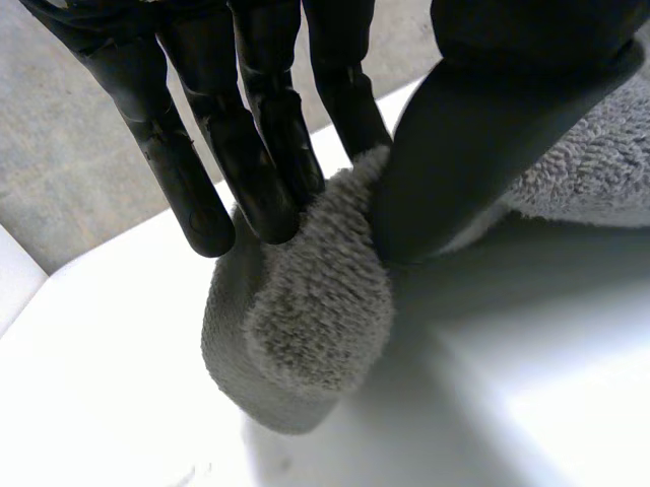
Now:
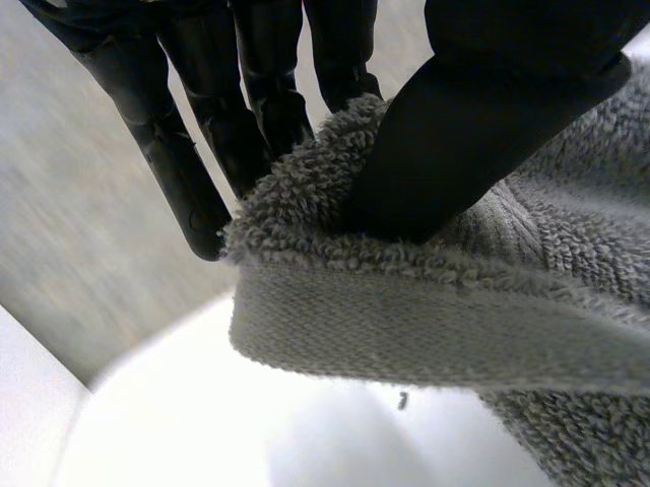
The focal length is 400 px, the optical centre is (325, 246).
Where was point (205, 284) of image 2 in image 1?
[158, 196]
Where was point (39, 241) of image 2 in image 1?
[7, 141]
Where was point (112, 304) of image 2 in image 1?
[73, 205]
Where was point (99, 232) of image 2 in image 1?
[62, 138]
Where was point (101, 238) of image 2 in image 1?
[63, 144]
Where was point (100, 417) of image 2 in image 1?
[53, 292]
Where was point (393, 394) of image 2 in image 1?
hidden
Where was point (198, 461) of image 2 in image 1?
[114, 303]
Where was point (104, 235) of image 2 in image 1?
[66, 141]
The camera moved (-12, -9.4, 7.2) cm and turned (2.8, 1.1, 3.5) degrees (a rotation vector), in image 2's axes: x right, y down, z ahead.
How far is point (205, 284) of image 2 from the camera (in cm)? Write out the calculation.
In image 1: (158, 196)
Lens distortion: small
Corrected for the turn = (158, 196) rotated by (-2.8, -1.1, -3.5) degrees = (147, 226)
Shift in x = 147 − 205 = -58 px
Pixels from centre = 147 − 325 = -178 px
Depth = (focal length × move right − pixels from centre × move ahead) ÷ shift = (400 × (-12) − (-178) × 7.2) ÷ (-58) = (-4800 − (-1281.6)) ÷ (-58) = -3518.4 ÷ (-58) = 60.7 cm
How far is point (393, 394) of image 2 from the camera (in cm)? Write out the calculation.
In image 1: hidden, so can't triangulate
Depth by eye ≈ 31.3 cm
